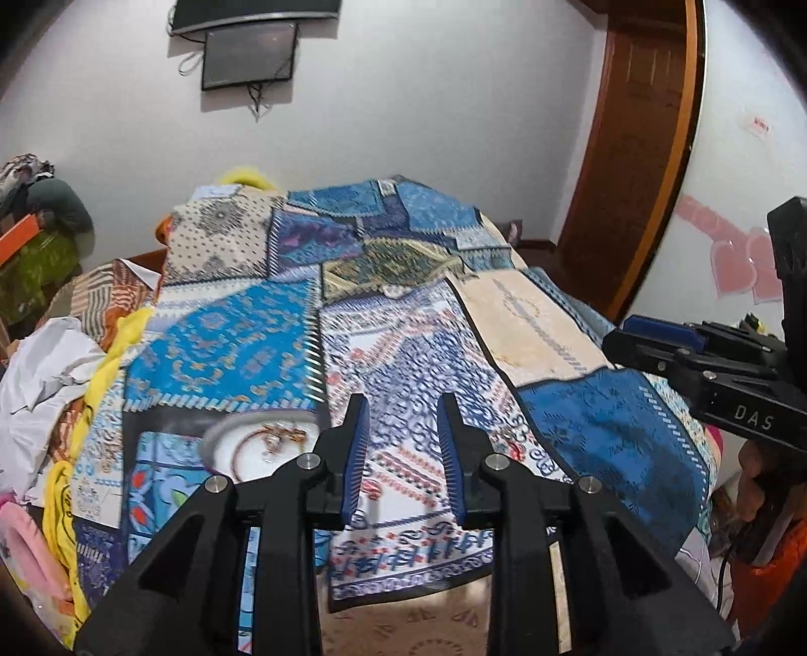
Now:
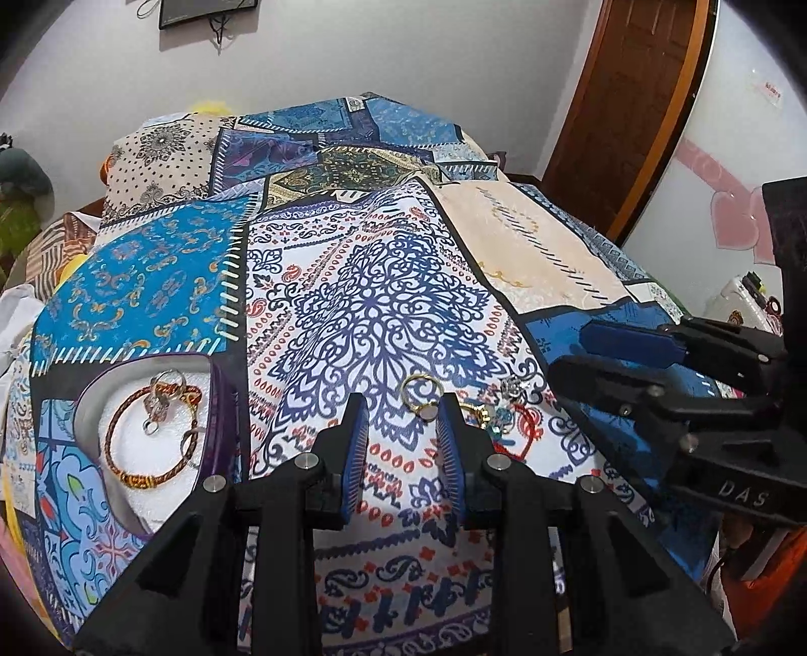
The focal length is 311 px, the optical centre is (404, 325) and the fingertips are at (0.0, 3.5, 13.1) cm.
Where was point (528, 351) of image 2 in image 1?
[518, 410]
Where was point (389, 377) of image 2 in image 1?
[433, 424]
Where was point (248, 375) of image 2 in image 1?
[332, 424]
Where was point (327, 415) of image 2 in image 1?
[397, 445]
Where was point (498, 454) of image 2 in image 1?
[496, 454]
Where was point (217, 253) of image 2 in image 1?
[297, 334]
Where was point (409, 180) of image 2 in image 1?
[440, 281]
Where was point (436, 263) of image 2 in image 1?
[461, 352]
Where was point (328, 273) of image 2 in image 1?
[386, 357]
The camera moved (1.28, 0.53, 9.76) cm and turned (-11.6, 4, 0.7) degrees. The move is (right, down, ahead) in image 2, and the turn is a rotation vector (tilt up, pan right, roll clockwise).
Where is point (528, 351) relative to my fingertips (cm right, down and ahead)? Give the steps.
In image 1: (518, 410)
Lens distortion: too large to triangulate
Depth by eye ≈ 15.4 cm
Right of the camera ≈ 6.5 cm
Down from the camera ≈ 1.4 cm
From the fingertips = (right, down, depth) - fingertips = (6.5, 1.4, 15.4) - (0.0, 3.5, 13.1) = (6.5, -2.1, 2.3) cm
Between the fingers? no
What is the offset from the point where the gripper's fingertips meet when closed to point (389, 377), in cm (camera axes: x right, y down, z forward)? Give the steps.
In image 1: (433, 424)
Lens distortion: too large to triangulate
Depth by eye ≈ 13.4 cm
Right of the camera = (x - centre x) · depth / focal length = (389 - 404) · 13.4 / 311 = -0.6 cm
Down from the camera = (y - centre y) · depth / focal length = (377 - 325) · 13.4 / 311 = 2.2 cm
From the fingertips = (right, down, depth) - fingertips = (-0.6, 2.2, 13.4) - (0.0, 3.5, 13.1) = (-0.6, -1.3, 0.3) cm
Between the fingers? maybe
